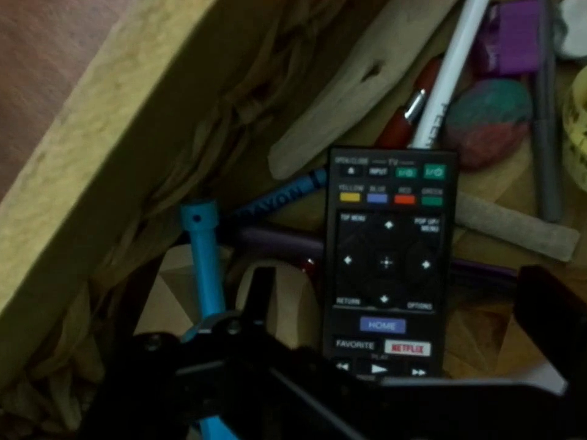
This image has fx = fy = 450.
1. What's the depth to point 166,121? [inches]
4.0
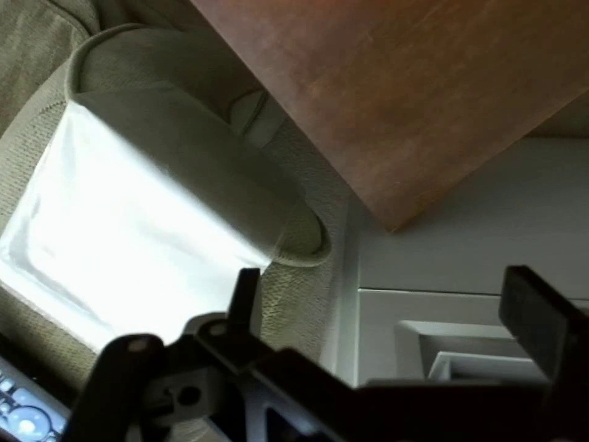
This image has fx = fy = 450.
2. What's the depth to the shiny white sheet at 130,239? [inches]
10.3
